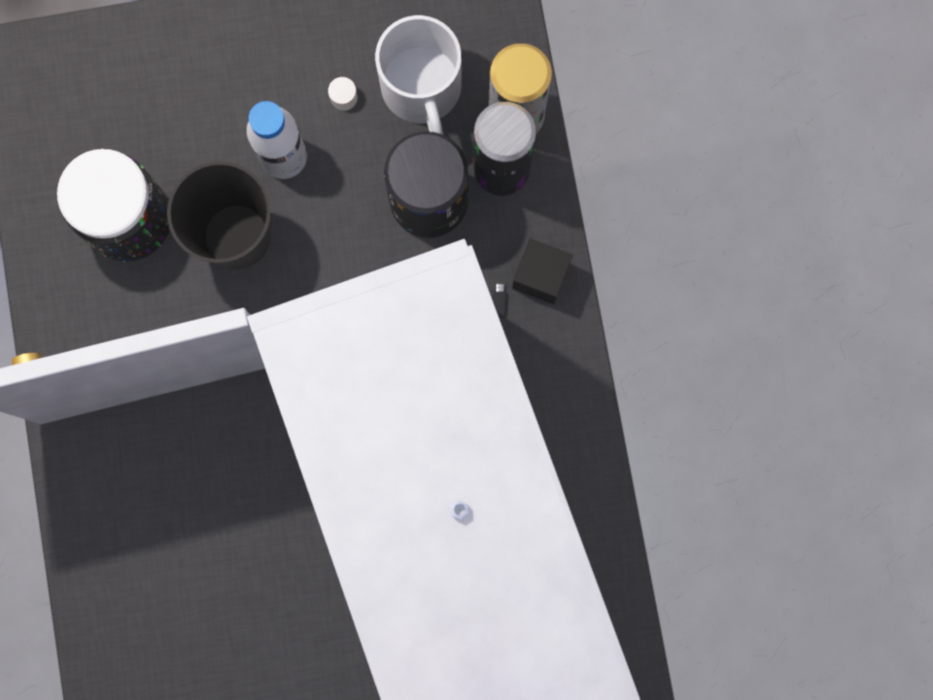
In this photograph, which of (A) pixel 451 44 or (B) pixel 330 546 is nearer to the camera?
(B) pixel 330 546

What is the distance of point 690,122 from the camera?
237.1 centimetres

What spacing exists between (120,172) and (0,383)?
9.66 inches

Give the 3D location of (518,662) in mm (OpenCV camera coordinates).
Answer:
(39, 235, 1136)

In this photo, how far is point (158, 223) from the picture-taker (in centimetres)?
137.5

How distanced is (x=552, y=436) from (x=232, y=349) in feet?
1.04

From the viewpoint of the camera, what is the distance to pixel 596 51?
2387 millimetres

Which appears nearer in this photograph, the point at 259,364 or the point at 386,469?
the point at 386,469

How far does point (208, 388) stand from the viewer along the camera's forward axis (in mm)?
1405

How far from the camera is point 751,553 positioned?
2.28 meters

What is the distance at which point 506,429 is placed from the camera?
1.16m

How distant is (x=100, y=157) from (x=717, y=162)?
49.90 inches

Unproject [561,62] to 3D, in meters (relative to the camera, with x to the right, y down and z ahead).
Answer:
(0.150, -0.453, 2.385)

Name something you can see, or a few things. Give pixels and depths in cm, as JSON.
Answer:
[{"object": "bottle", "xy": [276, 140], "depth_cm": 132.9}, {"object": "plug", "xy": [500, 299], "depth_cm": 141.0}]

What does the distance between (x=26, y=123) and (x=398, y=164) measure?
15.07 inches

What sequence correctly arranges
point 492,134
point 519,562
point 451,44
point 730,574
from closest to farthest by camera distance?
point 519,562, point 492,134, point 451,44, point 730,574

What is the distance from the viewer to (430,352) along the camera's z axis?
1.17m

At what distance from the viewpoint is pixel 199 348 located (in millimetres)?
1218
